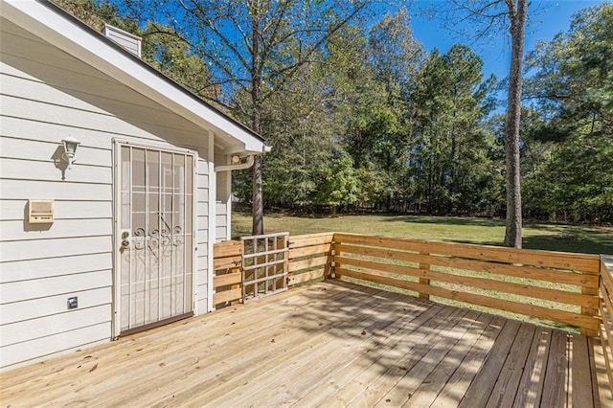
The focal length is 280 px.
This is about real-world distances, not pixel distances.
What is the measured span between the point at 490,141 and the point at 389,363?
73.0ft

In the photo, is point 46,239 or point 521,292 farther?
point 521,292

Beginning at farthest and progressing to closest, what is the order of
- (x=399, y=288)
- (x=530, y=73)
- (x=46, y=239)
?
(x=530, y=73) → (x=399, y=288) → (x=46, y=239)

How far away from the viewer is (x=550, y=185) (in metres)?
14.8

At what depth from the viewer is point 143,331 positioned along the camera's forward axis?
3.07m

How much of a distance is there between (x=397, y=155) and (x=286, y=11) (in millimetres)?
17751

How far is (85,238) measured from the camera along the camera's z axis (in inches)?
106

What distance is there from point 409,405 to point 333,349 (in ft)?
3.02

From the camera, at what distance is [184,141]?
340cm

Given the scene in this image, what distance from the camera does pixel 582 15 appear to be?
42.1ft

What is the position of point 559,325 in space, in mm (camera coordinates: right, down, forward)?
(3396, 1624, 3771)

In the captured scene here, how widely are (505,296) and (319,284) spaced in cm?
312

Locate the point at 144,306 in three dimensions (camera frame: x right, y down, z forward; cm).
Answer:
(-177, 112, 307)

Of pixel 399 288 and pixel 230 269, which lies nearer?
pixel 230 269

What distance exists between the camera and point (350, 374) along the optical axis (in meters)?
2.38

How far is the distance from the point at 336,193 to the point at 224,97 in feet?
34.8

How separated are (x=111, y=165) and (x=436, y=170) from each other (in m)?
22.8

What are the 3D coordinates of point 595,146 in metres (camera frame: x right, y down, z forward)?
(10.34, -2.08, 10.08)

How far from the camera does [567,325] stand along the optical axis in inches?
132

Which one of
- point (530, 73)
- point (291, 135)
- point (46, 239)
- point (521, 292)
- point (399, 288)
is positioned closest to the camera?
point (46, 239)

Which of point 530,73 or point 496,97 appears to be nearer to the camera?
point 530,73

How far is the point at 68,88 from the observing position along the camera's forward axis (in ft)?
8.53

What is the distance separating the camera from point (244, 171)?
19.4 metres
